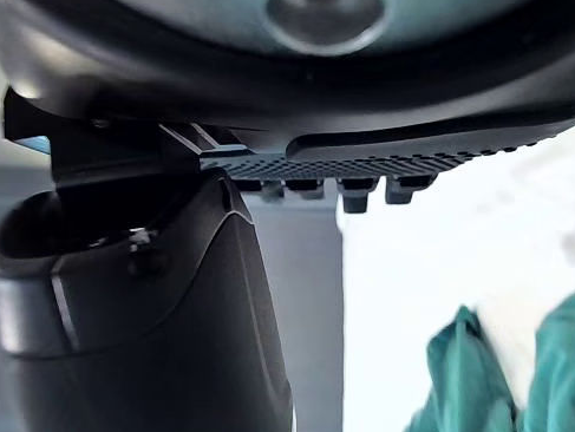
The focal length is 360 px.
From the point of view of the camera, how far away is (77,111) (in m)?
0.06

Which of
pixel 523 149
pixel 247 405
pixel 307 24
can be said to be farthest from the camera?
pixel 523 149

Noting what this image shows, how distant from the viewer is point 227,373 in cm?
6.4

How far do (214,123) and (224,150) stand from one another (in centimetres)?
1.3

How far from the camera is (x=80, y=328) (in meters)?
0.05

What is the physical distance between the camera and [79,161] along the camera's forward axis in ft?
0.21

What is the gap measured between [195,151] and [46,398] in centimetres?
4.8

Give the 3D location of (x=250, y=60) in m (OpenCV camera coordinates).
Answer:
(-0.005, -0.023, 0.053)

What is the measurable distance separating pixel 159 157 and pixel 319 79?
3.0 centimetres

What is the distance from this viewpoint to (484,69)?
0.05 meters

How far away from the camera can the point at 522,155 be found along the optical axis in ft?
0.72

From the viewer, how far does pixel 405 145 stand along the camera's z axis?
69mm

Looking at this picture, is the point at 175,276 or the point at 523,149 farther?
the point at 523,149

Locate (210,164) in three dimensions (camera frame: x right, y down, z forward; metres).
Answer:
(-0.018, -0.012, 0.082)

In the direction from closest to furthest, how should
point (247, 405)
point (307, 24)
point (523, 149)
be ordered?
point (307, 24), point (247, 405), point (523, 149)

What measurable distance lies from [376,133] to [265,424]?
64 millimetres

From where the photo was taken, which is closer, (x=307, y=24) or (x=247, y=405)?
(x=307, y=24)

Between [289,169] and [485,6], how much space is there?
50mm

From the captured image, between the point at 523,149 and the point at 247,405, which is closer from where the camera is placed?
the point at 247,405

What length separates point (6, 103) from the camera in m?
0.07

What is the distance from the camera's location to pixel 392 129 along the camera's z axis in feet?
0.22

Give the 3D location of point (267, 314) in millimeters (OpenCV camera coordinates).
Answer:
(-5, 23, 83)
